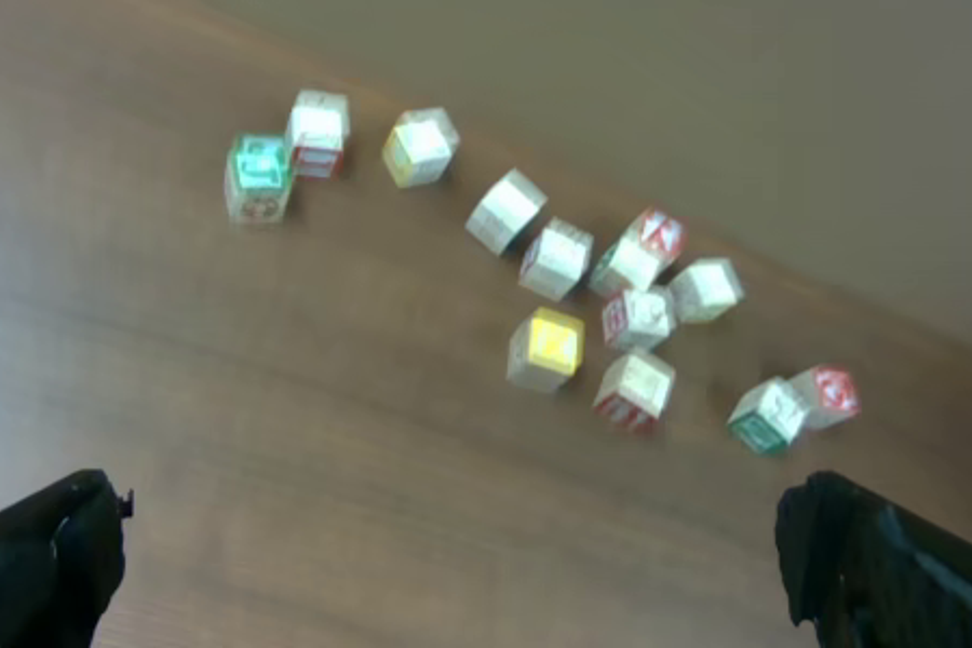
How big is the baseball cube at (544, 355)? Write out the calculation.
True span ≈ 4.4 cm
Endpoints: (533, 388), (558, 314)
Span in pixels = √((558 - 533)² + (388 - 314)²) = 78 px
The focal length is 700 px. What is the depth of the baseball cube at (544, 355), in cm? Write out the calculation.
Depth = focal length × true span / span in pixels = 700 × 4.4 / 78 = 39.5 cm
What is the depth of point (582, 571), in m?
0.364
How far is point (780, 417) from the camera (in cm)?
42.8
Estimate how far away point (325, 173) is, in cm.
43.0
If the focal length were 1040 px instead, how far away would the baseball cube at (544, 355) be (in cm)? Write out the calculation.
Depth = focal length × true span / span in pixels = 1040 × 4.4 / 78 = 58.7 cm
